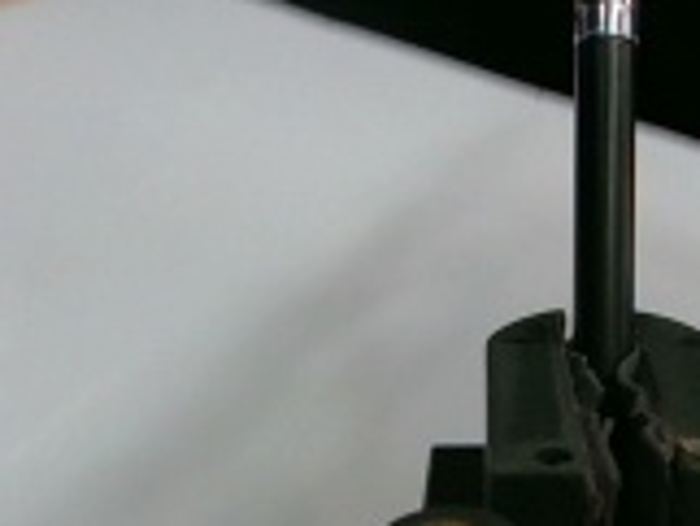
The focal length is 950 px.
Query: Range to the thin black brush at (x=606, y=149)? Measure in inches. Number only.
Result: 3.6
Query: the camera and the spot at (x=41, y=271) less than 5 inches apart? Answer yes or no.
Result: no
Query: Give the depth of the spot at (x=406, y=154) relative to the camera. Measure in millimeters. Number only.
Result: 440
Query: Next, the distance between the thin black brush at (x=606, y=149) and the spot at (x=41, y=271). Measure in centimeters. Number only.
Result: 26.5
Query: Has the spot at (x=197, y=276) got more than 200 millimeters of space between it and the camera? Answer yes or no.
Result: yes
